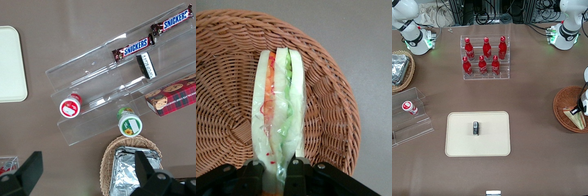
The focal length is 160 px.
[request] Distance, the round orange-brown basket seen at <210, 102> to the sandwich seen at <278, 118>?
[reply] 135 mm.
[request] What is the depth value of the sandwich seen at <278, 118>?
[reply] 129 mm.
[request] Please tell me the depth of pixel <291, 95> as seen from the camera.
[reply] 140 mm.
